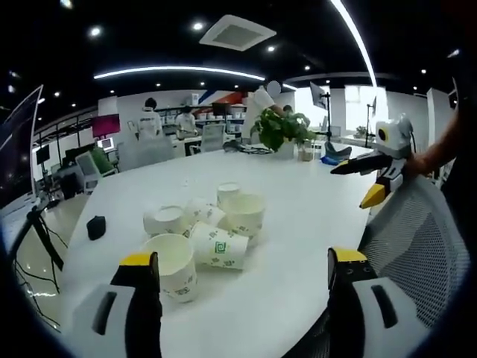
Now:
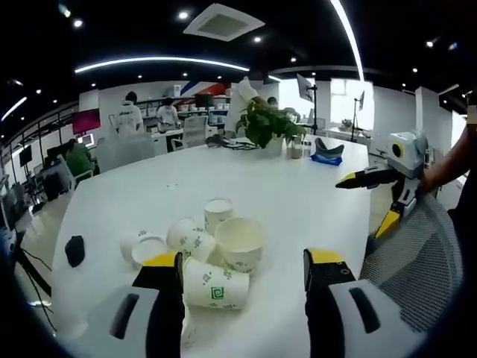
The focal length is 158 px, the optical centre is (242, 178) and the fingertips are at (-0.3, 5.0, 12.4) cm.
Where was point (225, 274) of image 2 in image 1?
[228, 234]
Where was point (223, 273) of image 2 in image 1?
[227, 233]
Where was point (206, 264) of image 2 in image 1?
[214, 227]
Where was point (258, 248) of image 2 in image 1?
[259, 213]
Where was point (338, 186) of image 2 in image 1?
[334, 172]
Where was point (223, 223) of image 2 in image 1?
[231, 198]
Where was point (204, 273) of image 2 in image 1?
[211, 231]
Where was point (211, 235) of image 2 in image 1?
[221, 210]
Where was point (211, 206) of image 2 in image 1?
[223, 187]
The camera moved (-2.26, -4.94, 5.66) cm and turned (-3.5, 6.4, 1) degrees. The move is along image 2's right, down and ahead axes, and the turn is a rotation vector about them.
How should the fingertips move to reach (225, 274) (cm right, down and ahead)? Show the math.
In image 1: (228, 234)
Lens distortion: too large to triangulate
Depth by eye: about 17.1 cm
Right of the camera: about -2.1 cm
Down from the camera: about 11.9 cm
Offset = (right, down, depth) - fingertips = (-2.1, 11.9, 17.1) - (-0.3, 5.0, 12.4) = (-1.8, 6.9, 4.7) cm
Is that point where the fingertips would close? no
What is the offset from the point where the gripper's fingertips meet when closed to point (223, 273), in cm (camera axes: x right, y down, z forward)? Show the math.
In image 1: (227, 233)
Lens distortion: too large to triangulate
Depth by eye: about 17.1 cm
Right of the camera: about -2.3 cm
Down from the camera: about 11.8 cm
Offset = (right, down, depth) - fingertips = (-2.3, 11.8, 17.1) - (-0.3, 5.0, 12.4) = (-2.0, 6.8, 4.7) cm
Is that point where the fingertips would close? no
